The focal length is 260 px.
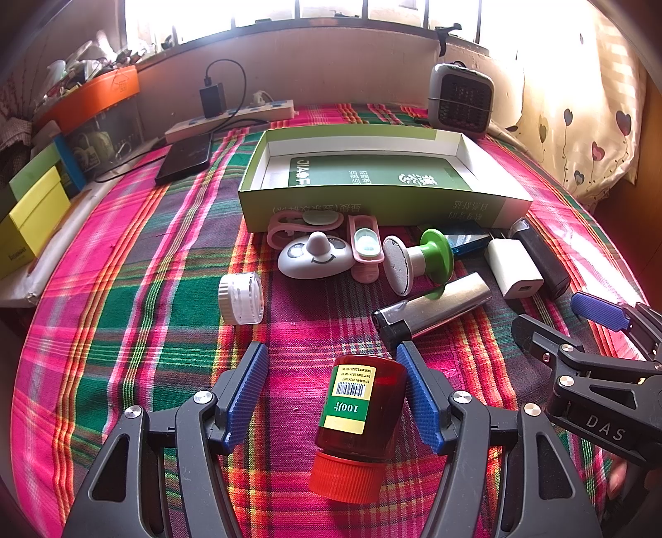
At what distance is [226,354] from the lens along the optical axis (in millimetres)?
123

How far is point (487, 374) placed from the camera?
112mm

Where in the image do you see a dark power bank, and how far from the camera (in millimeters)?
[186, 159], 268 millimeters

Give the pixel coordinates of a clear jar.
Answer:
[242,298]

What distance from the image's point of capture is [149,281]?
154 millimetres

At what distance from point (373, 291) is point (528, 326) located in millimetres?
97

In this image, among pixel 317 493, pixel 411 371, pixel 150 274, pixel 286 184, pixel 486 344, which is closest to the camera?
pixel 317 493

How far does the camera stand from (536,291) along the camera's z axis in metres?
0.139

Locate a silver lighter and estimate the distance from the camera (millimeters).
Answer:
(435, 311), 128 millimeters

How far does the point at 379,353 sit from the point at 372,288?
4.2 centimetres

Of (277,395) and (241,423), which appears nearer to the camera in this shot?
(241,423)

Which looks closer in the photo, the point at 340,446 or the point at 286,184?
the point at 340,446

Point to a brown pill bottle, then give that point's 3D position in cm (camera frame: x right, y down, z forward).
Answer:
[360, 407], at (1.0, 4.3, 7.9)

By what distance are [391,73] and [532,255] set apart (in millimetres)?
513

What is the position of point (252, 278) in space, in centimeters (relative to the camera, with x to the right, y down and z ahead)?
(-3.9, -0.1, 12.4)

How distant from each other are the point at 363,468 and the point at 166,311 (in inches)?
5.60

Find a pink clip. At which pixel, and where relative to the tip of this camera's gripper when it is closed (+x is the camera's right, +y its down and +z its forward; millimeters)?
(366, 246), offset (20, -54, 10)

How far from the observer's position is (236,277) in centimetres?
12.4

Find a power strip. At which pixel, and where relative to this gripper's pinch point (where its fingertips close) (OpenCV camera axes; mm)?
(192, 128), offset (-253, -316, 226)

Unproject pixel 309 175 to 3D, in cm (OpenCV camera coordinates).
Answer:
(-2.0, -10.1, 22.9)

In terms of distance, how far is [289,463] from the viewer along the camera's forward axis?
0.090 metres

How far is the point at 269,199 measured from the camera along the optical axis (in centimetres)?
15.6

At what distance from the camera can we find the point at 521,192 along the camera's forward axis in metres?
0.174
